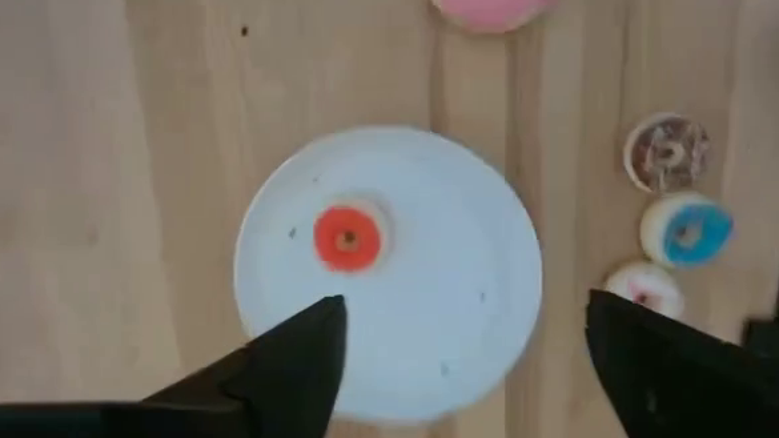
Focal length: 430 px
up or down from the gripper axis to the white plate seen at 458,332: down
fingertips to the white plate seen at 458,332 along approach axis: 15.8 cm
